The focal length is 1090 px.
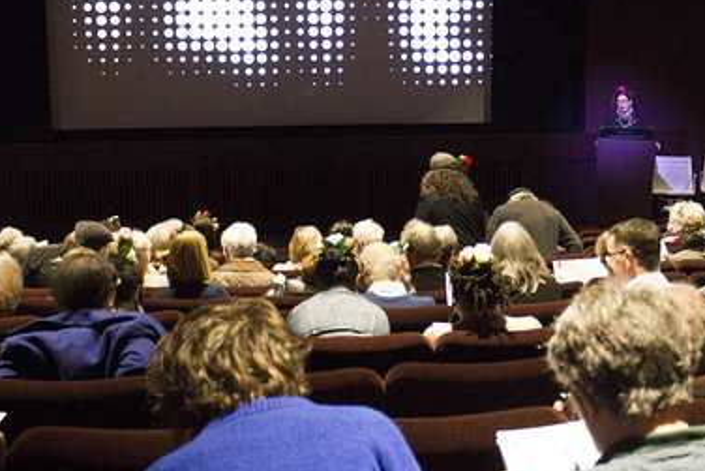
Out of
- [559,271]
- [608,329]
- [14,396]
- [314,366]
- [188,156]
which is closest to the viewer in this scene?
[608,329]

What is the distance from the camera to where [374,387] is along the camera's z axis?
2931mm

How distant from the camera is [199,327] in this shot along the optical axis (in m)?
1.97

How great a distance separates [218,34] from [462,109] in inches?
103

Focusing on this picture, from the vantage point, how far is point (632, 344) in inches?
67.1

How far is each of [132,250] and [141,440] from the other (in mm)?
3367

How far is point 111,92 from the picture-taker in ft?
36.2

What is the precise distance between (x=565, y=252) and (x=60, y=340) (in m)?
4.45

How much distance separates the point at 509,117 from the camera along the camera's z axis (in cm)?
1132

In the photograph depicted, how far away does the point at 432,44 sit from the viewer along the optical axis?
36.9 feet

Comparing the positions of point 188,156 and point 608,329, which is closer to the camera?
point 608,329

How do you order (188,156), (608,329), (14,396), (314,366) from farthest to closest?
(188,156)
(314,366)
(14,396)
(608,329)

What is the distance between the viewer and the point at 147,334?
347 cm

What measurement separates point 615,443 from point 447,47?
9.82 m

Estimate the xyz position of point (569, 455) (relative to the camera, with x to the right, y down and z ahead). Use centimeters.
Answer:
(39, 40, 195)

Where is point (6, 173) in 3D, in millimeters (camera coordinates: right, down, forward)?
(-3317, -602, 10795)

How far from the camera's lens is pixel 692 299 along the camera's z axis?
2549mm

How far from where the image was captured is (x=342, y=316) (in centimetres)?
399

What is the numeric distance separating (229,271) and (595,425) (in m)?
4.23

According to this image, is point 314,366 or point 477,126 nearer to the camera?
point 314,366

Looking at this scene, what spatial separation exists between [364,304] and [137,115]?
7.52 metres

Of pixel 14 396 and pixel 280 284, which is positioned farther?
pixel 280 284

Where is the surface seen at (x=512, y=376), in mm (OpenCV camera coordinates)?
(442, 388, 2987)
